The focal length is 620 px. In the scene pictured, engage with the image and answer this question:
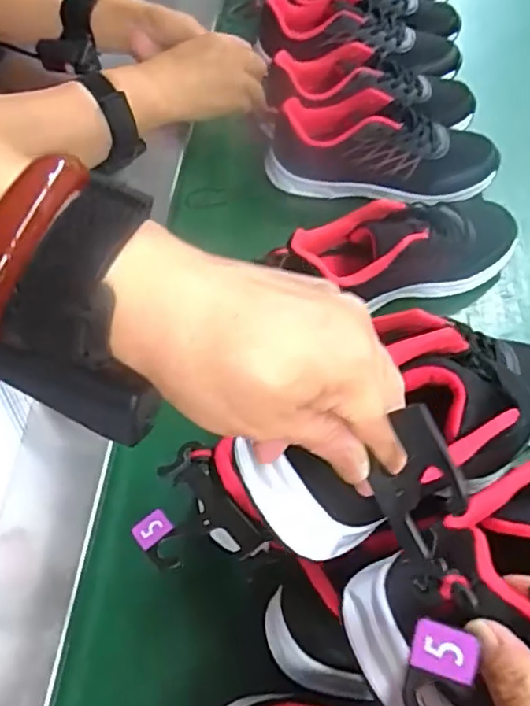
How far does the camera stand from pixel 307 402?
0.21m

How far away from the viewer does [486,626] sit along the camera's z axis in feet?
0.76

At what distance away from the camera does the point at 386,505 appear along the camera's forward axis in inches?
9.60

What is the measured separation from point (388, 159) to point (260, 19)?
300mm

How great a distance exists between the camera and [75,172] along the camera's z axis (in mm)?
200

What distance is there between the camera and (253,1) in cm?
79.1

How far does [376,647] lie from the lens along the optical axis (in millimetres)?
272

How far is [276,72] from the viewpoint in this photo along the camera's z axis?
73.9 centimetres

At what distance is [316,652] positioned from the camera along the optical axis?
385mm

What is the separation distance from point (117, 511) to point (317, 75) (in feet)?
1.77

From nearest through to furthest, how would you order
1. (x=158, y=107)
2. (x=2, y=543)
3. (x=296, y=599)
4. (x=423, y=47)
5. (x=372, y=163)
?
(x=296, y=599), (x=2, y=543), (x=158, y=107), (x=372, y=163), (x=423, y=47)

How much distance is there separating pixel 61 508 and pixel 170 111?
36.5cm

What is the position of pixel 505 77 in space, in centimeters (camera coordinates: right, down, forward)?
(33.1, -37.8, 83.3)

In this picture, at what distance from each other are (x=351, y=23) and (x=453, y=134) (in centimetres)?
20.8

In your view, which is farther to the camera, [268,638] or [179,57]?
[179,57]

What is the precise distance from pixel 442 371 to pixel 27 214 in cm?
22.1

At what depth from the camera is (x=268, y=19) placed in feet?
2.62

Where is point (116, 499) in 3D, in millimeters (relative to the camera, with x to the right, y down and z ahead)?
(-112, 111, 473)

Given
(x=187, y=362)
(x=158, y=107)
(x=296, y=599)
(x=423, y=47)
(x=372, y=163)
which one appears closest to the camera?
(x=187, y=362)

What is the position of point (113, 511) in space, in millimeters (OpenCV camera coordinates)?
(-113, 119, 469)

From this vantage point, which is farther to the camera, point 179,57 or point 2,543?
point 179,57

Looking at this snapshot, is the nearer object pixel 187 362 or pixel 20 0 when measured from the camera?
pixel 187 362

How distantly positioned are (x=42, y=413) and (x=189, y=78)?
32.2 centimetres
